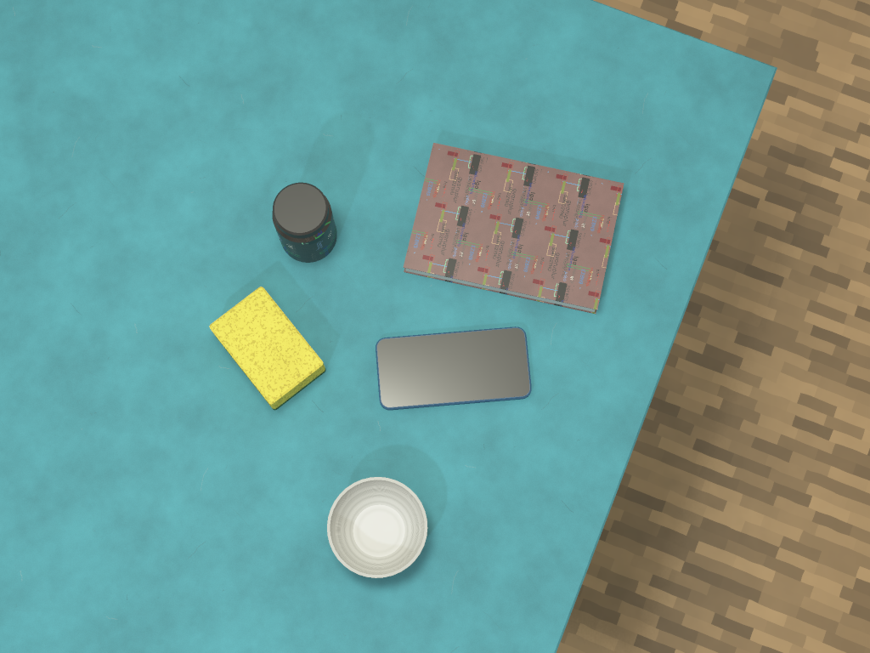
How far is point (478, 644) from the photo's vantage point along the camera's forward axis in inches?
59.12

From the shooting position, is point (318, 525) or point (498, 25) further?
point (498, 25)

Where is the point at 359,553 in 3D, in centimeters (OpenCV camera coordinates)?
(-7.7, 23.2, 151.6)

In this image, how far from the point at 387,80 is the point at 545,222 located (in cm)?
24.2

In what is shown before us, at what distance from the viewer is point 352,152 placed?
1.625 meters

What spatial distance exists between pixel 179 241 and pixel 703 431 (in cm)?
107.2

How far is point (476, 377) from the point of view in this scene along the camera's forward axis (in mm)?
1557

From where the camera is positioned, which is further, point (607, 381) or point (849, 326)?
point (849, 326)

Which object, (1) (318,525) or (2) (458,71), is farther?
(2) (458,71)

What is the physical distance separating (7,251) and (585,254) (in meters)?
0.622

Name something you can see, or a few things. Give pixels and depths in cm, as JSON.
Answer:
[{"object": "phone", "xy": [453, 368], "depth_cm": 155.9}, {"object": "sponge", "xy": [268, 348], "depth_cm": 153.6}]

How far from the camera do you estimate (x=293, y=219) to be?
4.931ft

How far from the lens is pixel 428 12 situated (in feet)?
5.453

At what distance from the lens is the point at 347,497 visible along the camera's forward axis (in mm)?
1510

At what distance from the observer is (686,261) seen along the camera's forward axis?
159.2 centimetres

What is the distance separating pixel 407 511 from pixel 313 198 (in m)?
0.333

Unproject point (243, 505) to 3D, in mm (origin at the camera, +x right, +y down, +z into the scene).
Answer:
(-198, 185, 1536)

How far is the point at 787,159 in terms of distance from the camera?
2475mm
